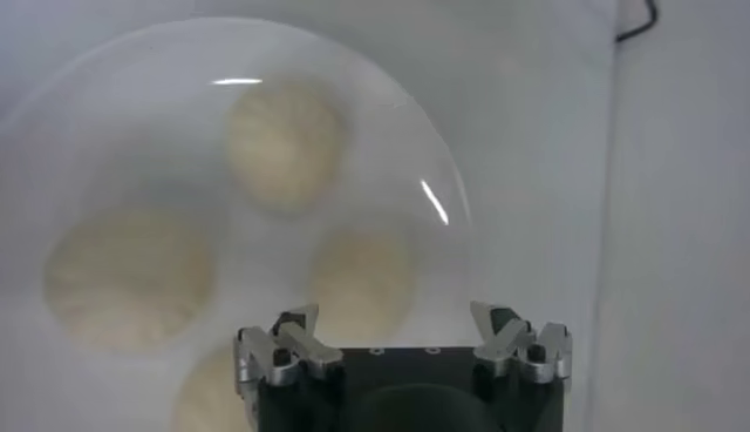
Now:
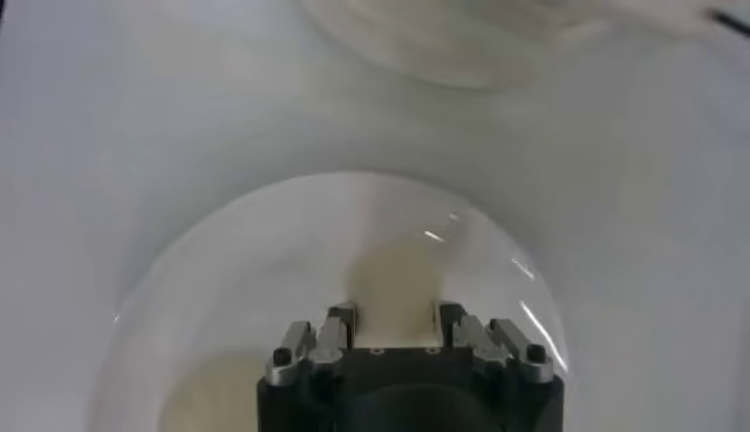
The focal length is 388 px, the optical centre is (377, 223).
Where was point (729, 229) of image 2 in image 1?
[585, 124]
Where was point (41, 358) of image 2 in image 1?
out of view
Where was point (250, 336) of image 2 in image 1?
[154, 194]
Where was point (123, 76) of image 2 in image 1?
out of view
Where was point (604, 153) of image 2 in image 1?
[487, 48]
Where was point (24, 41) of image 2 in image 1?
out of view
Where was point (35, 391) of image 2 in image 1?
out of view
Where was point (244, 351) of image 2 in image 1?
[147, 210]
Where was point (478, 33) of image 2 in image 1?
out of view
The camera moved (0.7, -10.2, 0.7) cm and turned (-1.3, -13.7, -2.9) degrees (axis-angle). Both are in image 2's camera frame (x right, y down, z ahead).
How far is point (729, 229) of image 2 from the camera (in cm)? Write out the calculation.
Match in image 1: (585, 124)
Lens distortion: small
Without the rotation = (585, 124) rotated by (1.3, 13.7, 2.9) degrees = (734, 110)
Disparity in y = 110 − 229 = -119 px
Pixels from centre = 110 − 223 = -113 px
Depth = (focal length × move down − pixels from centre × move ahead) / disparity = (388 × (-10.2) − (-113) × 0.7) / (-119) = (-3957.6 − (-79.1)) / (-119) = -3878.5 / (-119) = 32.6 cm
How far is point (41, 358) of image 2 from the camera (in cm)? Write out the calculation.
Match in image 1: out of view, so can't triangulate
Estimated depth ≈ 23.6 cm
